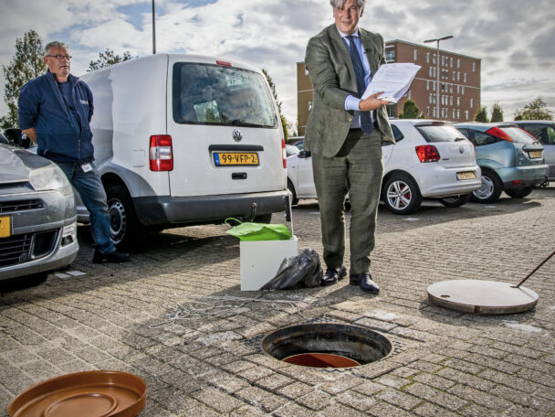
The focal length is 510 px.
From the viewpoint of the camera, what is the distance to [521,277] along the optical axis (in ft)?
13.8

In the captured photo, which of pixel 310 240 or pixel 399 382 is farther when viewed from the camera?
pixel 310 240

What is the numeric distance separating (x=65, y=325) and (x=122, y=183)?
104 inches

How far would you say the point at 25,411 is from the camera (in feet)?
6.82

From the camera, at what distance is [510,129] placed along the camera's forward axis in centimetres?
1045

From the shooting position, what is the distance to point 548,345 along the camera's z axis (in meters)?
2.70

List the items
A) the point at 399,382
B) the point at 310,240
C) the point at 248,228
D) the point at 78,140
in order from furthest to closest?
the point at 310,240 → the point at 78,140 → the point at 248,228 → the point at 399,382

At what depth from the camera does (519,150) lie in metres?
9.96

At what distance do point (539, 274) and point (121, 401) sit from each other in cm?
362

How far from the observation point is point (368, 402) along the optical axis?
6.92 ft

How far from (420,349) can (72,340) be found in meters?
1.98

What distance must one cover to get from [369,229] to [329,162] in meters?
0.63

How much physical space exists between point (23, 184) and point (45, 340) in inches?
51.9

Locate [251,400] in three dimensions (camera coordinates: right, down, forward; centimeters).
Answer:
(-11, 81, 216)

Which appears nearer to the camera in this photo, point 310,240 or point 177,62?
point 177,62

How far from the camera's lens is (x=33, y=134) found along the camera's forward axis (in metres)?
5.23

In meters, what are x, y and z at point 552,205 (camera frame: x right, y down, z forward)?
(5.29, -0.06, 9.68)

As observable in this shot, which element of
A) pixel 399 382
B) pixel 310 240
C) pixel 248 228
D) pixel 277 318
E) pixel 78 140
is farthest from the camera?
pixel 310 240

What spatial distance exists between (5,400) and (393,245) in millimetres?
4530

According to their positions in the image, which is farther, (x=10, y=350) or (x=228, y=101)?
(x=228, y=101)

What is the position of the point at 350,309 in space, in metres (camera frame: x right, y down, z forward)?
(0.49, 0.68, 3.42)

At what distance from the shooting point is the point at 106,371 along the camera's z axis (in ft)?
7.55

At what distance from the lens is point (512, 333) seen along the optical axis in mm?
2896
